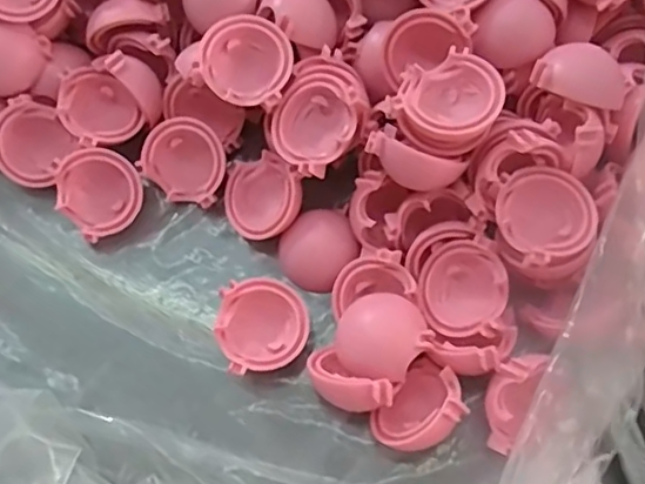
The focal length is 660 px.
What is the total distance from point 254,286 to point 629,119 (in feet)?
0.444

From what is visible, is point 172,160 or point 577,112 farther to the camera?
point 172,160

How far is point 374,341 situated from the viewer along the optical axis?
0.656ft

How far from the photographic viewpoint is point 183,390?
0.218 metres

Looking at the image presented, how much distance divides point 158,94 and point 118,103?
1.8 cm

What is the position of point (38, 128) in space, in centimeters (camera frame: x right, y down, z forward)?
(-10.2, -4.1, 24.0)

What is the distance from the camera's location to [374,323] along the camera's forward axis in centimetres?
20.2

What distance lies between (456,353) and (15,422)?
0.128 metres

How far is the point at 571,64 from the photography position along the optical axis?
20.8 centimetres

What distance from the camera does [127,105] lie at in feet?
0.811

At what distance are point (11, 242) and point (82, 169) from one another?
3.7 centimetres

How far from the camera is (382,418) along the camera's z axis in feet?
0.665

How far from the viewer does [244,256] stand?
23.4cm

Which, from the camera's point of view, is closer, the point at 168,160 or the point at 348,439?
the point at 348,439

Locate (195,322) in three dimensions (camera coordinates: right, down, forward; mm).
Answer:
(-43, 27, 224)

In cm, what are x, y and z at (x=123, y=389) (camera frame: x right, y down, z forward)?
(-6.6, 4.9, 22.1)

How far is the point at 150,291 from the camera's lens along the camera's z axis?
0.230 meters

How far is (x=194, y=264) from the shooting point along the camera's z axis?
23.3 cm

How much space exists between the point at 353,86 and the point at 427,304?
0.239 ft

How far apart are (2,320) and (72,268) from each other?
2.8 cm

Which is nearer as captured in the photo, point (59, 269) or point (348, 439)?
point (348, 439)
